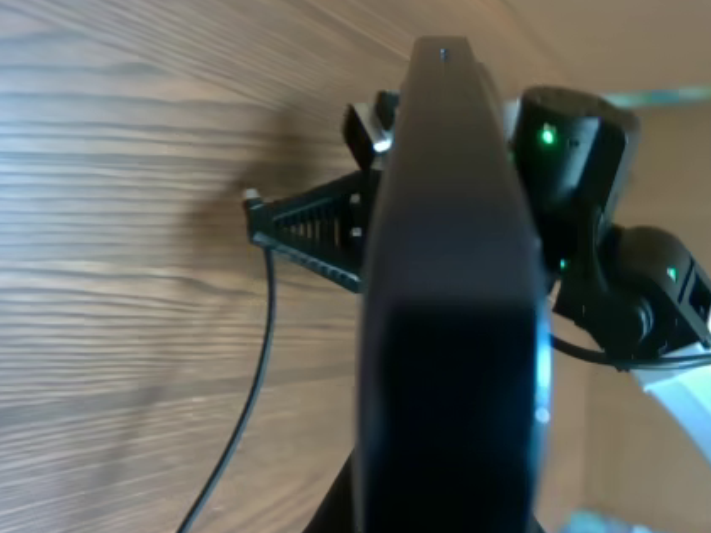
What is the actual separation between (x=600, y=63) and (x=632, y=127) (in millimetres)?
675

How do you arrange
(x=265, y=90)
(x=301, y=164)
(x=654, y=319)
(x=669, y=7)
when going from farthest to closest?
(x=669, y=7) > (x=301, y=164) > (x=265, y=90) > (x=654, y=319)

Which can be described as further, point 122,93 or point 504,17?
point 504,17

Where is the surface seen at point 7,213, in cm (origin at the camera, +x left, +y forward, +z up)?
(16.8, 28.2, 2.6)

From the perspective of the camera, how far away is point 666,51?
2.615 feet

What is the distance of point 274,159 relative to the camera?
0.41m

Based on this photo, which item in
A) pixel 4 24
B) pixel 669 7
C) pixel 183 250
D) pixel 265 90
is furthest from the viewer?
pixel 669 7

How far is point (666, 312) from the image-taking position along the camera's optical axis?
0.29 meters

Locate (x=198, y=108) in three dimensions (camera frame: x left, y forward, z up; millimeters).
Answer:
(99, 359, 101)

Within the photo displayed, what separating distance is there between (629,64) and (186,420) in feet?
2.84

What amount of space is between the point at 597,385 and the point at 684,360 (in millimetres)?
825

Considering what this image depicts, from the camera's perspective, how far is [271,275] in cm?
40.4

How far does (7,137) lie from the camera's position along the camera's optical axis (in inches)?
11.05

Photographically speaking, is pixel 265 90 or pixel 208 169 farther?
pixel 265 90

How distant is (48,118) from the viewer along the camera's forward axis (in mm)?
294

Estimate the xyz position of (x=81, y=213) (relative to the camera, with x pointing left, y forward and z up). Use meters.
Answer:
(0.146, 0.309, 0.029)

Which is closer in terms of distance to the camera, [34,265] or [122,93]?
[34,265]

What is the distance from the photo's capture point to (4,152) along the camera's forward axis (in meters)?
0.28

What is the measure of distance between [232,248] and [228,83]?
0.365 ft

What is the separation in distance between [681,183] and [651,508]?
0.62 m

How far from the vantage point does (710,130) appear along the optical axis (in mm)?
943

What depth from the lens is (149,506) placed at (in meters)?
0.35

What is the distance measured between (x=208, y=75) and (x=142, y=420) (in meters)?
0.22
